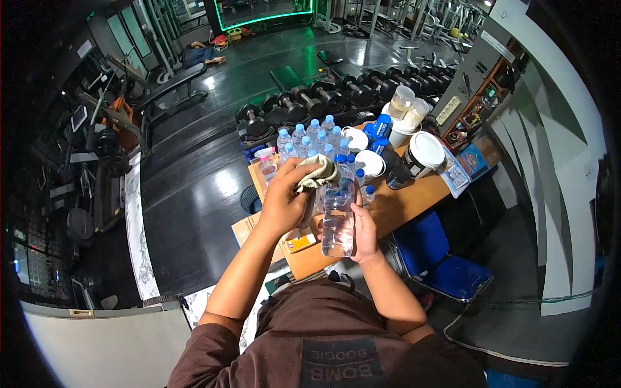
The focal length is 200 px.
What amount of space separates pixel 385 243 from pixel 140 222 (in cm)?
243.1

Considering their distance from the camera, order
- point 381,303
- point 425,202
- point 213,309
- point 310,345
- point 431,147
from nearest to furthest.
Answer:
1. point 310,345
2. point 213,309
3. point 381,303
4. point 431,147
5. point 425,202

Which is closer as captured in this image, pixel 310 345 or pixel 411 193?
pixel 310 345

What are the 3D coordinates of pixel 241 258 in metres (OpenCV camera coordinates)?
(-0.120, 0.098, 0.336)

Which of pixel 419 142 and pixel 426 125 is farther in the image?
pixel 426 125

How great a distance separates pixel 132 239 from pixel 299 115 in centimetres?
217.1

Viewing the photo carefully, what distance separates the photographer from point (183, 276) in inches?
57.13

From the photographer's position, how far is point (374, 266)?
1.289 ft

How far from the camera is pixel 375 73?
1.108m

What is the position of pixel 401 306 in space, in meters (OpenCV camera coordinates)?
(0.209, 0.229, 0.367)

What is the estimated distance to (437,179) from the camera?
0.963 m

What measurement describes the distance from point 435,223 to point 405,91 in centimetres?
97.8

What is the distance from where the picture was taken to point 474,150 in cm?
114.6

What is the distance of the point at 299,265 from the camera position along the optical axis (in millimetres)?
811

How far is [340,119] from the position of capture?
1864 millimetres

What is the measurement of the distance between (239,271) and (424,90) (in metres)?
1.523

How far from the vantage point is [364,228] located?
1.254 feet

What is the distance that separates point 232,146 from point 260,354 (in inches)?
78.69

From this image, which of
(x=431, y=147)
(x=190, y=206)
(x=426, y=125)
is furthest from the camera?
(x=190, y=206)

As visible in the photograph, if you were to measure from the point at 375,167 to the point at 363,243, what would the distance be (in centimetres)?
54.2

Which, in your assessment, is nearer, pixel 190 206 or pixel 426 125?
pixel 426 125

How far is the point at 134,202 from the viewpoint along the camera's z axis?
1.687 m

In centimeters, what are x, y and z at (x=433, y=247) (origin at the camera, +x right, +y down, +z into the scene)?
(88.1, 31.0, 117.8)
